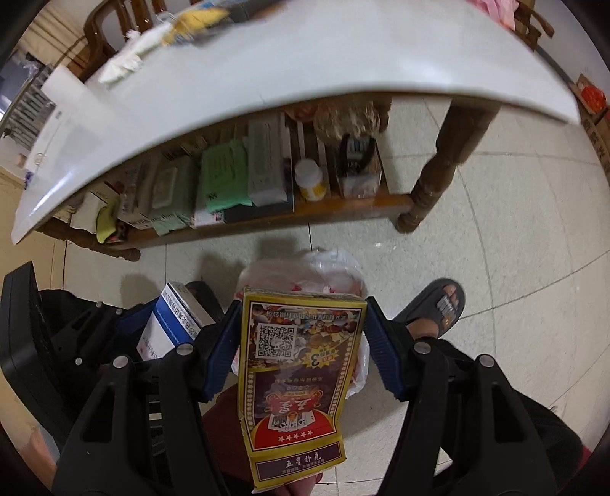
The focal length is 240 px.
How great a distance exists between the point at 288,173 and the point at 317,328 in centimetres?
40.4

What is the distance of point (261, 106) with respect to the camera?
0.117 metres

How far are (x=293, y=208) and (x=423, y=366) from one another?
0.405 m

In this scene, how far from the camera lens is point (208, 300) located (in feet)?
1.966

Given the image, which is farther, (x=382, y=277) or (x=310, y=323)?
(x=382, y=277)

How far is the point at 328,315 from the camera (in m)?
0.103

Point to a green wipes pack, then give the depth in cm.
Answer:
(225,172), 43.1 cm

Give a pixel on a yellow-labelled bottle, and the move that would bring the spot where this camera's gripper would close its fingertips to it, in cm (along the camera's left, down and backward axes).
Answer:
(311, 179), offset (-0.9, -14.6, -25.6)

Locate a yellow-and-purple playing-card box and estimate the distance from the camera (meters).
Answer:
[297,374], 0.100 meters

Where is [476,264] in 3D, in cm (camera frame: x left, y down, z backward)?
(-47.7, 5.4, -52.4)

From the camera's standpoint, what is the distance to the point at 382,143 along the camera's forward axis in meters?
0.658

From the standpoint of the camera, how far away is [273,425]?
0.094 meters

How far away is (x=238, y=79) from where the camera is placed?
0.114 metres

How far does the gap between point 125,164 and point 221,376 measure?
0.562 feet

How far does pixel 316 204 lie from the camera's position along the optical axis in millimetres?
454

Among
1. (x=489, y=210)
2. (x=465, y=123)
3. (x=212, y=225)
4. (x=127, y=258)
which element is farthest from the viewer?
(x=127, y=258)

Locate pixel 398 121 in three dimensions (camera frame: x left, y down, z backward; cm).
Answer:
(-31.6, -41.7, -67.0)

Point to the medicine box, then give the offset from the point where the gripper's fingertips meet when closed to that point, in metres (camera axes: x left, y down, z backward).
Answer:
(172, 324), offset (0.104, 0.025, -0.024)

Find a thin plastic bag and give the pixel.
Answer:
(336, 267)

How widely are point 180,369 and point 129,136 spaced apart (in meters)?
0.170

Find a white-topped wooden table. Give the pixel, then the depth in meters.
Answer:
[305,57], 0.108 meters

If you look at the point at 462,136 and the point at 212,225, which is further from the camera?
the point at 212,225

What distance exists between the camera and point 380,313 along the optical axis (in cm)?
10.0
